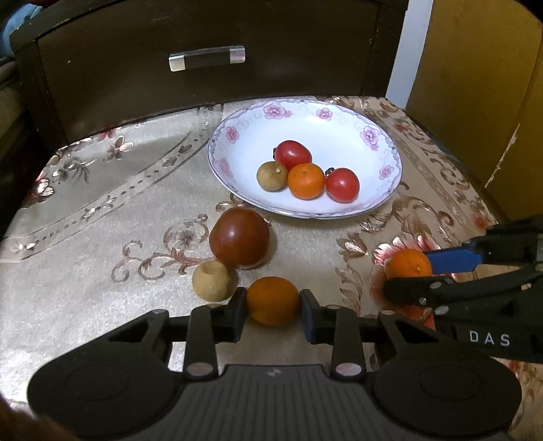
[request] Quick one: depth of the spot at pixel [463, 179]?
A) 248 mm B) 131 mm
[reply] A
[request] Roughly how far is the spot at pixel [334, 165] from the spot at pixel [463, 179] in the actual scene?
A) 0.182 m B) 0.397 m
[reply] A
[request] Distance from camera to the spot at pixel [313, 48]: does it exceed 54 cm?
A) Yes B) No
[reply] B
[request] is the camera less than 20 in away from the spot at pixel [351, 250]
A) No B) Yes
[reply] B
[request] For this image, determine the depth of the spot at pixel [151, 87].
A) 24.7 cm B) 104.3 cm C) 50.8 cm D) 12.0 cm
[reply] A
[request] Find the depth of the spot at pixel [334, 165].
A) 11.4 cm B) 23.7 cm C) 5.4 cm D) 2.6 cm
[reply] B
